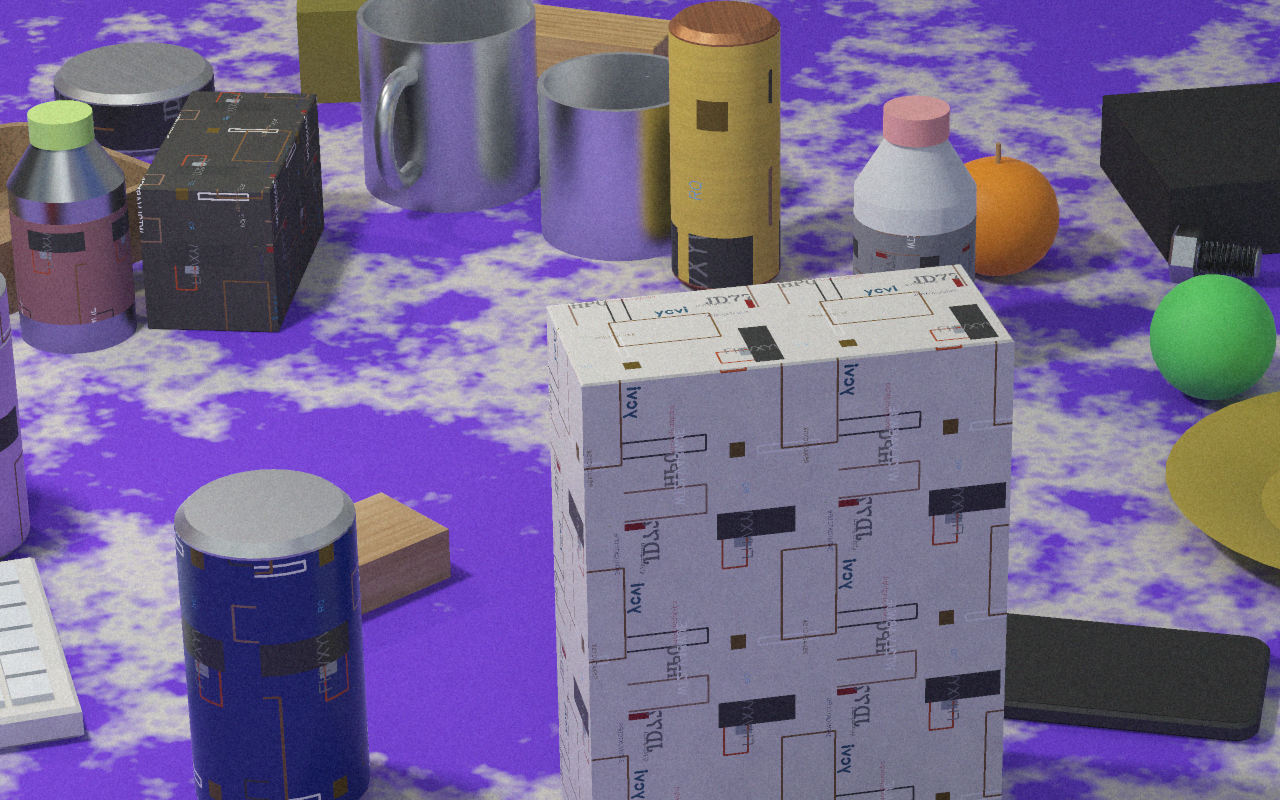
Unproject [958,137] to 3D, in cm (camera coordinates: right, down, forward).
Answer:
(16.9, -13.9, 201.0)

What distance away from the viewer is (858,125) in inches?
79.81

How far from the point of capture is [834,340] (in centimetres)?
131.3

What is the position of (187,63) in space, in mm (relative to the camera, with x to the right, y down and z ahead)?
(-242, -180, 2029)

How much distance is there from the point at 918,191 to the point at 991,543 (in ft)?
1.27

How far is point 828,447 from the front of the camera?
51.74 inches

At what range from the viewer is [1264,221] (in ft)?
6.10

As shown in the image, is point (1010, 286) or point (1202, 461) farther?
point (1010, 286)

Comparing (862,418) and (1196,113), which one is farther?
(1196,113)

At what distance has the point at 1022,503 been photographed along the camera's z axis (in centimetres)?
163.6

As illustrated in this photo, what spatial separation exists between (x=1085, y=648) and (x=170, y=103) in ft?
2.28

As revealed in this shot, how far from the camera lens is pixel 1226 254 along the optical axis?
1827 mm

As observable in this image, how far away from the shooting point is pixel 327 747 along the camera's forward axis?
1398mm

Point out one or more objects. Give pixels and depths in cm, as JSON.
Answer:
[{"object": "box", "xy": [231, 211], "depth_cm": 177.8}, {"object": "bolt", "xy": [1209, 256], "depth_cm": 183.0}]

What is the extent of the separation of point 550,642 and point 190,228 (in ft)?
1.16

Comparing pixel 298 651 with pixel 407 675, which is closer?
pixel 298 651

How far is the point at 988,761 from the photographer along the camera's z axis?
54.50 inches

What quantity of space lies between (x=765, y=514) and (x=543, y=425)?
402 millimetres
